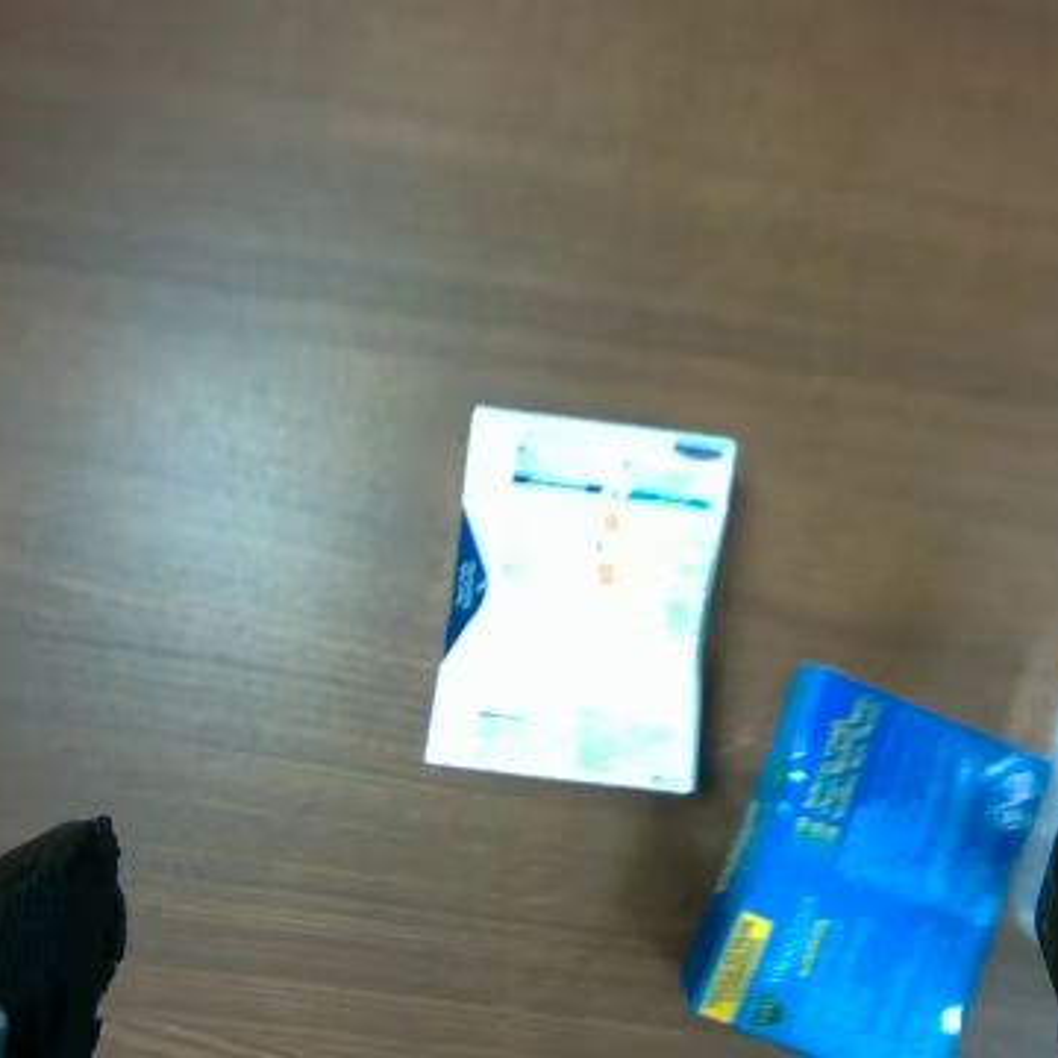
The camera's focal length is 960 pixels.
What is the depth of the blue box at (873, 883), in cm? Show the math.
Physical span: about 8.1 cm
Endpoints: (742, 833), (992, 929)
Span in the image = sqrt((992 - 742)^2 + (929 - 833)^2) = 268 px
Depth = focal length * physical span / span in the image = 960 * 8.1 / 268 = 29.0 cm
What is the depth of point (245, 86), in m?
0.33
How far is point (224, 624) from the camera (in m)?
0.32
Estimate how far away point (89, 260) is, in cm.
32.4
